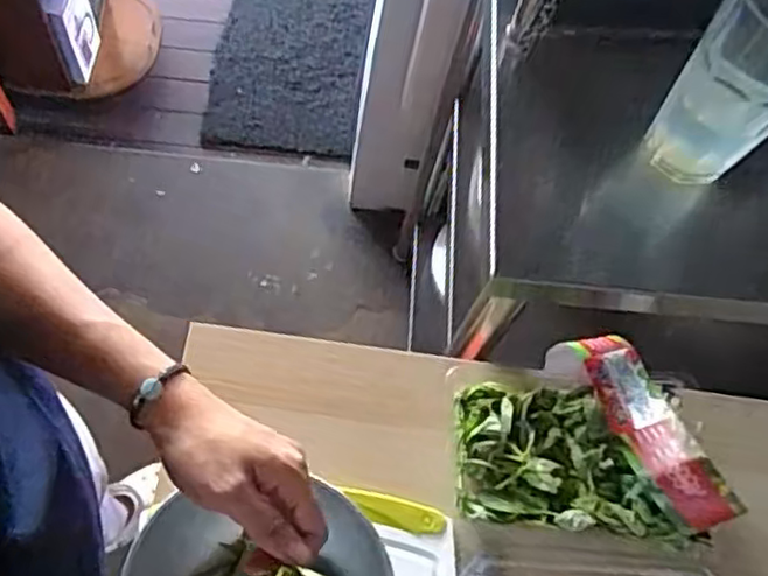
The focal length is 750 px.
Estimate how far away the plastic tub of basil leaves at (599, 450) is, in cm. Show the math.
Edge pixels: (457, 506), (743, 506)
True size ~ 22.9 cm
Apparent size = 743 - 457 = 286 px
Distance from the camera = focal length * true size / apparent size = 750 * 22.9 / 286 = 60.1 cm
